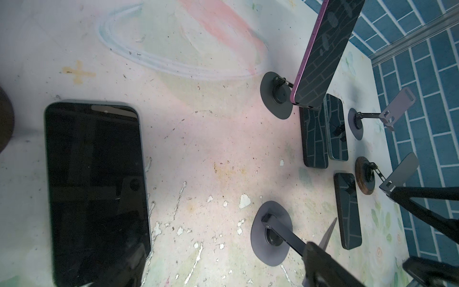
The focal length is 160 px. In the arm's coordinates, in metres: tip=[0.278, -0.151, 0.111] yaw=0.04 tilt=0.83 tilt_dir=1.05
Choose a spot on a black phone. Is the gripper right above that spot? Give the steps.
Black phone: at (97, 194)
Spot straight below the gripper: (174, 224)
Gap right in the image ≈ -0.073 m
Gap up in the image ≈ 0.031 m
Image right, in the arm's axes = (cos(yaw), sin(yaw)) = (cos(0.04), sin(0.04)) = (0.999, 0.040)
Image up, in the arm's axes = (-sin(yaw), cos(yaw)) = (-0.040, 0.999)
Move = gap right × image right + gap up × image up = -0.073 × (0.999, 0.040) + 0.031 × (-0.040, 0.999) = (-0.074, 0.028) m
New position = tip + move = (0.278, -0.151) + (-0.074, 0.028) = (0.204, -0.123) m
Distance to move = √((-0.074)² + 0.028²) = 0.079 m
Lined up (within 0.02 m)? 0.079 ≥ 0.02, so no
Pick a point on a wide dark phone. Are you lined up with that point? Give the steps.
Wide dark phone: at (314, 141)
Spot straight below the gripper: (174, 224)
Gap right in the image ≈ 0.268 m
Gap up in the image ≈ 0.125 m
Image right, in the arm's axes = (cos(yaw), sin(yaw)) = (cos(0.04), sin(0.04)) = (0.999, 0.040)
Image up, in the arm's axes = (-sin(yaw), cos(yaw)) = (-0.040, 0.999)
Move = gap right × image right + gap up × image up = 0.268 × (0.999, 0.040) + 0.125 × (-0.040, 0.999) = (0.263, 0.136) m
New position = tip + move = (0.278, -0.151) + (0.263, 0.136) = (0.541, -0.015) m
Distance to move = √(0.263² + 0.136²) = 0.296 m
Lined up (within 0.02 m)? 0.296 ≥ 0.02, so no
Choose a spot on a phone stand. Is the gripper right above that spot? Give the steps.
Phone stand: at (276, 96)
Spot straight below the gripper: (174, 224)
Gap right in the image ≈ 0.169 m
Gap up in the image ≈ 0.192 m
Image right, in the arm's axes = (cos(yaw), sin(yaw)) = (cos(0.04), sin(0.04)) = (0.999, 0.040)
Image up, in the arm's axes = (-sin(yaw), cos(yaw)) = (-0.040, 0.999)
Move = gap right × image right + gap up × image up = 0.169 × (0.999, 0.040) + 0.192 × (-0.040, 0.999) = (0.161, 0.199) m
New position = tip + move = (0.278, -0.151) + (0.161, 0.199) = (0.439, 0.048) m
Distance to move = √(0.161² + 0.199²) = 0.256 m
Lined up (within 0.02 m)? 0.256 ≥ 0.02, so no
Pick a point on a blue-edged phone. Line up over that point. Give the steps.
Blue-edged phone: at (336, 129)
Spot straight below the gripper: (174, 224)
Gap right in the image ≈ 0.363 m
Gap up in the image ≈ 0.168 m
Image right, in the arm's axes = (cos(yaw), sin(yaw)) = (cos(0.04), sin(0.04)) = (0.999, 0.040)
Image up, in the arm's axes = (-sin(yaw), cos(yaw)) = (-0.040, 0.999)
Move = gap right × image right + gap up × image up = 0.363 × (0.999, 0.040) + 0.168 × (-0.040, 0.999) = (0.356, 0.182) m
New position = tip + move = (0.278, -0.151) + (0.356, 0.182) = (0.634, 0.031) m
Distance to move = √(0.356² + 0.182²) = 0.400 m
Lined up already (within 0.02 m)? 0.400 ≥ 0.02, so no
